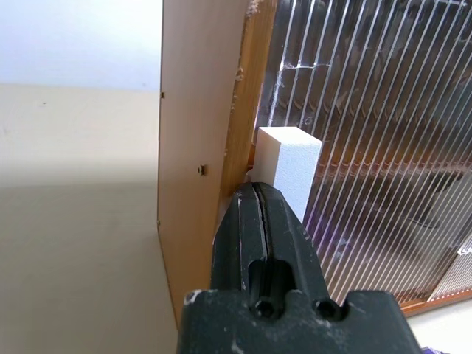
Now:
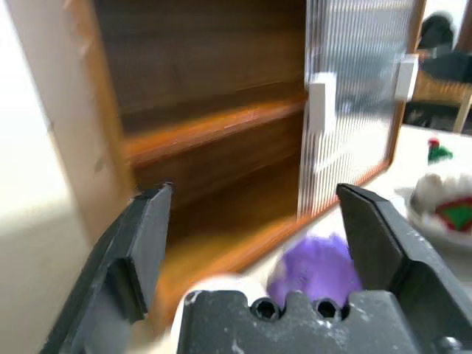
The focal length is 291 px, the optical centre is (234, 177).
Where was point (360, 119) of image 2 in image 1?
out of view
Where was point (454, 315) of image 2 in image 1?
on the gripper
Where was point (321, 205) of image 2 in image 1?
[451, 292]
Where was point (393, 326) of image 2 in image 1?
on the gripper
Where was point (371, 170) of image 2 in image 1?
out of view
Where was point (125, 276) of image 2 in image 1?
on the gripper
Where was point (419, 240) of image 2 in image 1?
on the gripper
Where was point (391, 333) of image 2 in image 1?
on the gripper
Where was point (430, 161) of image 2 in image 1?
out of view
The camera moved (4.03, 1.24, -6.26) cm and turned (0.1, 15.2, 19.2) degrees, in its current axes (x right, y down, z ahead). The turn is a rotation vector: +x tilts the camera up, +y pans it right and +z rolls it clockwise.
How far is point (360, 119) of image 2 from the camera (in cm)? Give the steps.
Same point in image 1: out of view, so can't triangulate
Depth by eye ≈ 39.6 cm
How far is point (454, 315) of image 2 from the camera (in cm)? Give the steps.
Same point in image 1: it moves with the camera, so can't triangulate
Depth by eye ≈ 6.1 cm
